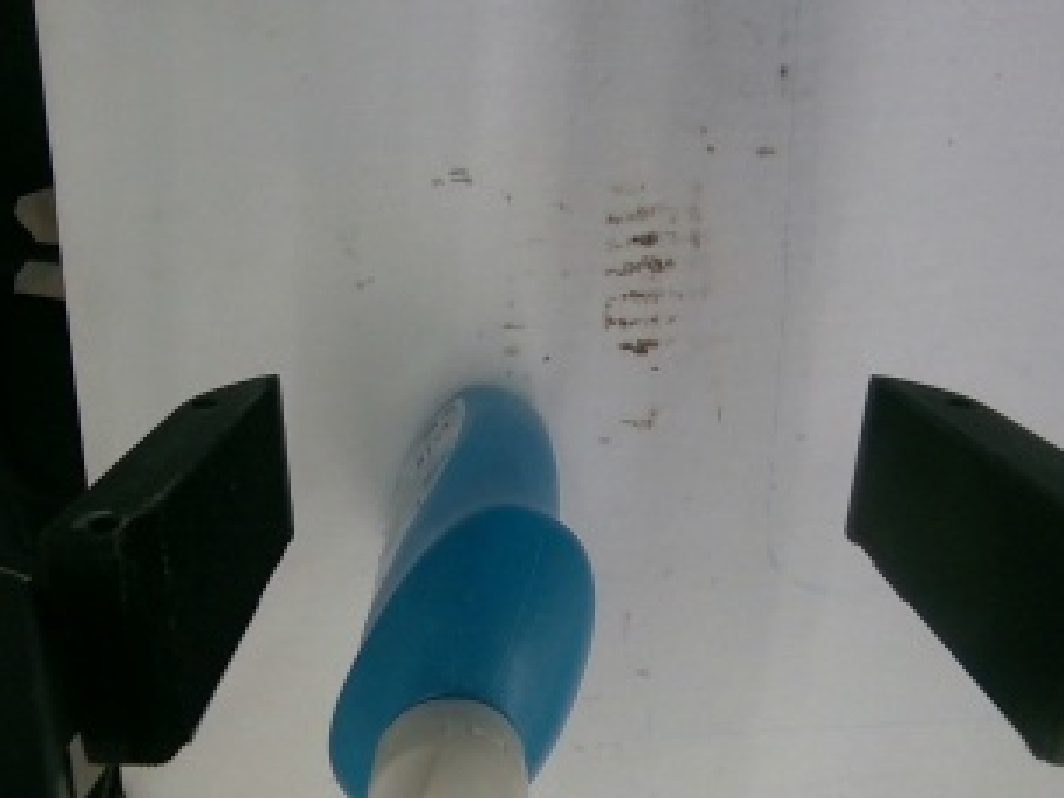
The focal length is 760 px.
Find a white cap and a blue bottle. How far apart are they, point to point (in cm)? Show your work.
White cap: pixel (453, 754), depth ≈ 14.8 cm
Blue bottle: pixel (467, 666), depth ≈ 16.4 cm
Gap in the image plane ≈ 1.2 cm
Depth gap = 16.4 - 14.8 = 1.6 cm
Straight-line distance = √(gap in the image plane² + depth gap²) = √(1.2² + 1.6²) = 2.0 cm
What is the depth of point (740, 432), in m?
0.336
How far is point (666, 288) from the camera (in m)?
0.321
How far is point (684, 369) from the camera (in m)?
0.329
